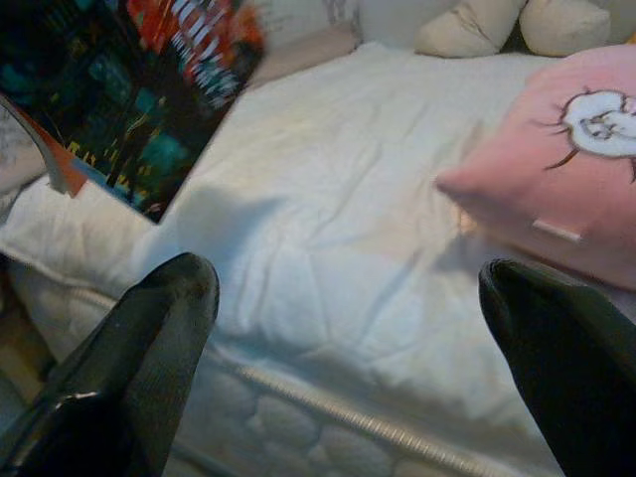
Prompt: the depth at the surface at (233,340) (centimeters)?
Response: ~38.4 cm

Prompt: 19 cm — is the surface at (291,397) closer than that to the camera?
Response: no

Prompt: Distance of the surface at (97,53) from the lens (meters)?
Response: ~0.278 m

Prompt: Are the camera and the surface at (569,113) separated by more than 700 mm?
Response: no

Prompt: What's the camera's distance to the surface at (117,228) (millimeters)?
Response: ~474 mm

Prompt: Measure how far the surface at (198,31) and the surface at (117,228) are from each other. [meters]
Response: ~0.271 m

